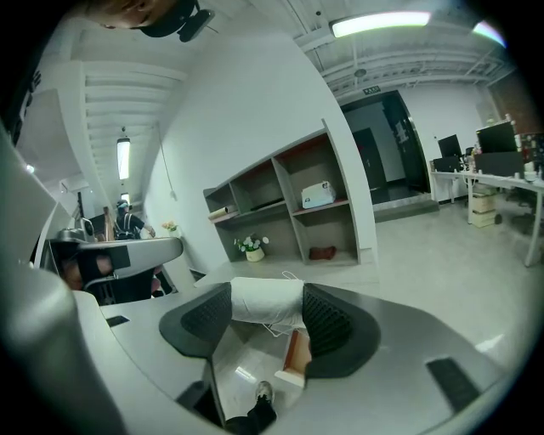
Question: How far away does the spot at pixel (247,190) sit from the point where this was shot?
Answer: Approx. 78.5 centimetres

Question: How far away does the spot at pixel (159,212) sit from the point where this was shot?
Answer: Approx. 199.6 centimetres

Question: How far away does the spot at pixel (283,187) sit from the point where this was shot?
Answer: Approx. 54.2 centimetres

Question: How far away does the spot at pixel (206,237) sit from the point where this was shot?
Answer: Approx. 122.4 centimetres

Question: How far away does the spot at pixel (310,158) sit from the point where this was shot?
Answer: Approx. 54.6 centimetres

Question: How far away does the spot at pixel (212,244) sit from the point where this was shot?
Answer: Approx. 119.8 centimetres

